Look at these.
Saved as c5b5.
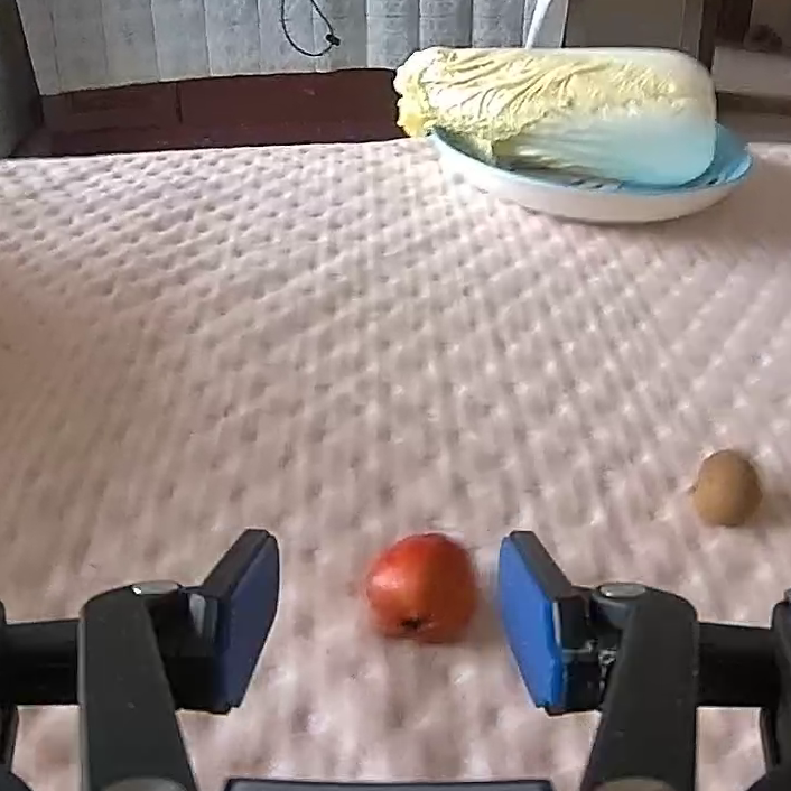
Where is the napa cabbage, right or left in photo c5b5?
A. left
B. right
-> B
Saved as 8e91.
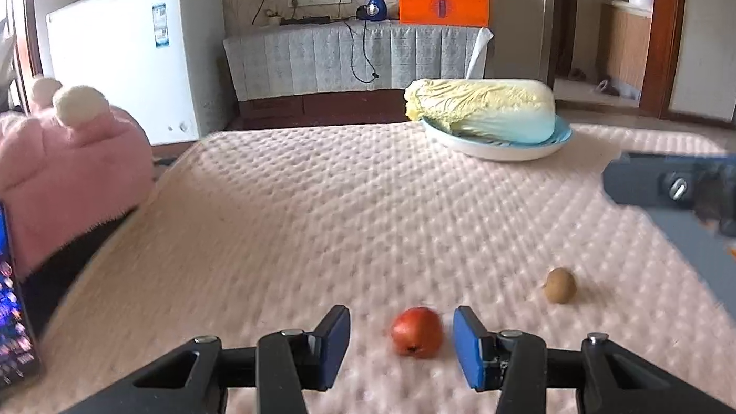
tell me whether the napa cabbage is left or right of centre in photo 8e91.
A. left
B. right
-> B
